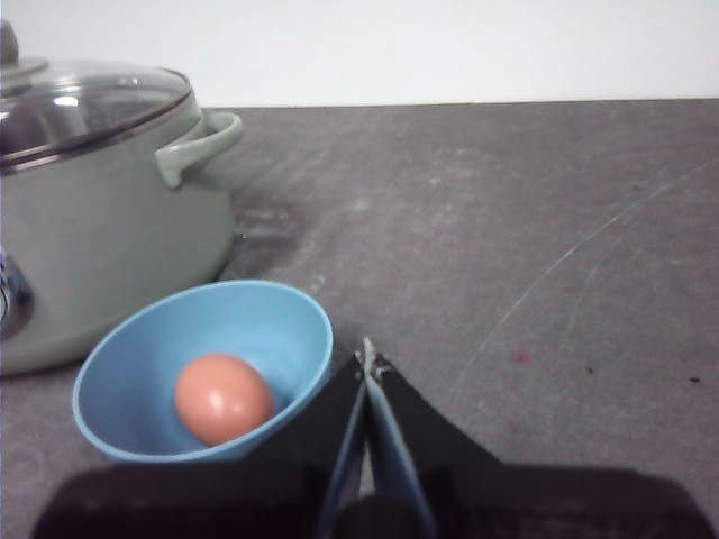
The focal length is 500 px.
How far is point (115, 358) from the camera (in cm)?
26.0
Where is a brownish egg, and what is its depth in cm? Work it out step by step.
Pixel: (223, 398)
Opposite edges: (179, 416), (261, 375)
Size in the image = √((261 − 179)² + (416 − 375)²) = 92 px
Physical size ≈ 4.4 cm
Depth = focal length × physical size / size in the image = 500 × 4.4 / 92 = 23.9 cm
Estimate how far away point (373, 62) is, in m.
0.755
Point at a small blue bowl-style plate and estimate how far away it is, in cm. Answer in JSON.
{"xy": [157, 347], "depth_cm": 28.0}
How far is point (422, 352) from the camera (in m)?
0.311
